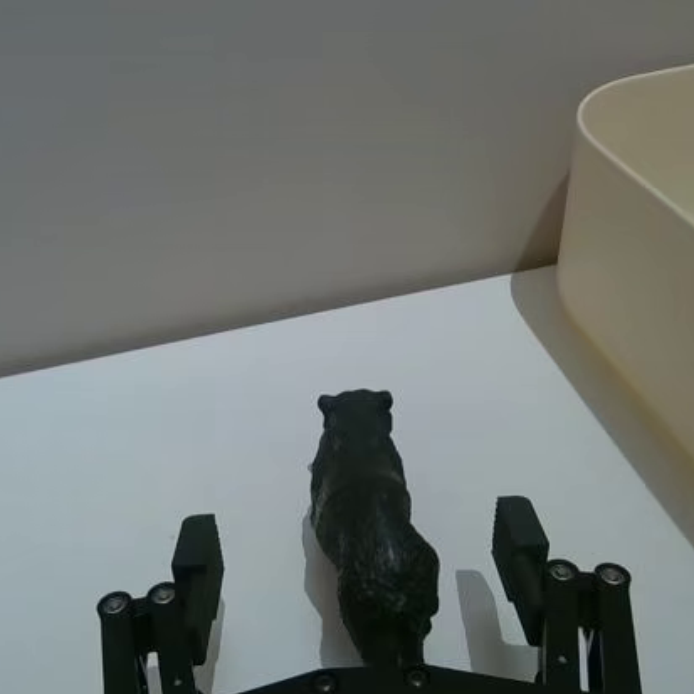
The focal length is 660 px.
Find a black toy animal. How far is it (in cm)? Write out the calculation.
Pixel: (367, 523)
Opposite edges: (320, 545), (410, 519)
Apparent span = √((410 - 320)² + (545 - 519)²) = 94 px
Real span ≈ 2.4 cm
Depth = focal length · real span / apparent span = 660 · 2.4 / 94 = 16.9 cm
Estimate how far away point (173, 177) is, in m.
0.234
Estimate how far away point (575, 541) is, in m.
0.208
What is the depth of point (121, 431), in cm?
24.5
